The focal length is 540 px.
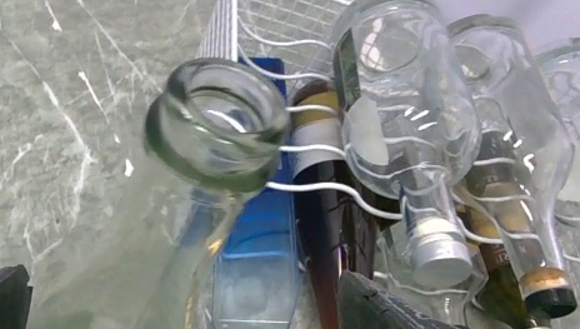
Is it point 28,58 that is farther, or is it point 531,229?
point 28,58

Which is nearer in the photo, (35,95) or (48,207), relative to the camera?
(48,207)

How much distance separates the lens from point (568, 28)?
2.730 feet

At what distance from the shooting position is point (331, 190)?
47.1 centimetres

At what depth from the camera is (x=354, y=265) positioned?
1.431 ft

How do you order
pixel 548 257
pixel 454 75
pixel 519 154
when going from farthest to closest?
pixel 519 154 > pixel 454 75 > pixel 548 257

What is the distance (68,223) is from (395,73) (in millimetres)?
272

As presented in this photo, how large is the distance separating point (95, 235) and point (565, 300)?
0.332m

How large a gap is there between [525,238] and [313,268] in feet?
0.505

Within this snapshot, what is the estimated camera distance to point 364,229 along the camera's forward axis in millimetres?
458

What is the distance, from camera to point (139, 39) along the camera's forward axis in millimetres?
586

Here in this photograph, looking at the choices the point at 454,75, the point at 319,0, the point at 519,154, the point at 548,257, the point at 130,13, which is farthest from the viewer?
the point at 319,0

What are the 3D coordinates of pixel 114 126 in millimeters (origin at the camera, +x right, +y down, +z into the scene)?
(-165, -35, 492)

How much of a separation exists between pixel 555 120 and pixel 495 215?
0.275 feet

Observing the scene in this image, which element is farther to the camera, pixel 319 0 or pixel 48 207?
pixel 319 0

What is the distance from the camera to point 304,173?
479 millimetres

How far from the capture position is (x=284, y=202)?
1.378 feet

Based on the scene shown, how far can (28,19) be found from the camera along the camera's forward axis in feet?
1.747

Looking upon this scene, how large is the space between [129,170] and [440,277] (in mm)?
277

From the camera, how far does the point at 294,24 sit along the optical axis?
738mm

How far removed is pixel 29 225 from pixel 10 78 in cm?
16.2

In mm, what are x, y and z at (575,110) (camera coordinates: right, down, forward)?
(237, -43, 503)

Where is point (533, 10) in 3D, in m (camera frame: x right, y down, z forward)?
(0.343, -0.218, 0.864)
